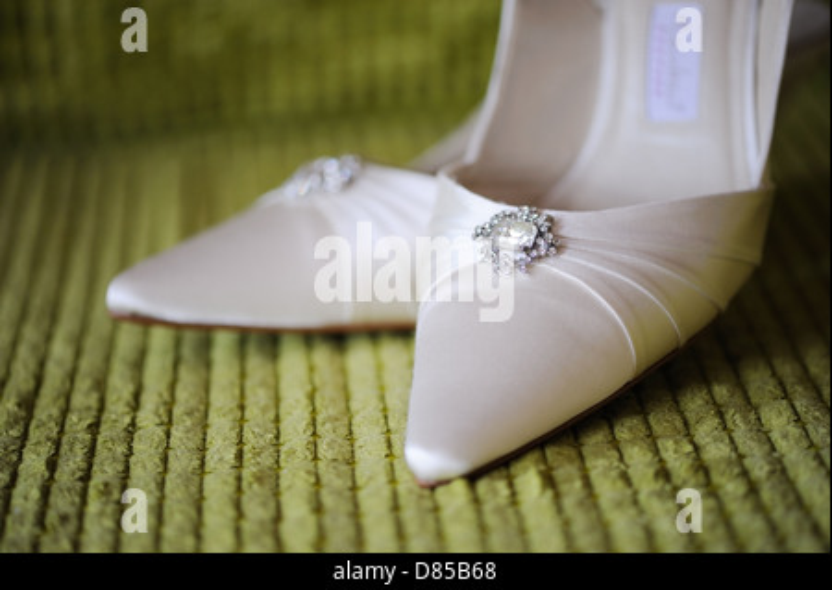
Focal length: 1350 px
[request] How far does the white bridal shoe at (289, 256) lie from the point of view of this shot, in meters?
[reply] 0.423 meters, roughly.
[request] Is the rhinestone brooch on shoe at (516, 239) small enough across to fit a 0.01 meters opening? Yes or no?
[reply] no
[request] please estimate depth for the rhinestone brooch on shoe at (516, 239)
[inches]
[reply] Approximately 14.8 inches.
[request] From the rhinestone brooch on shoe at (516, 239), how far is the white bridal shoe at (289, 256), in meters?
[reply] approx 0.083 meters
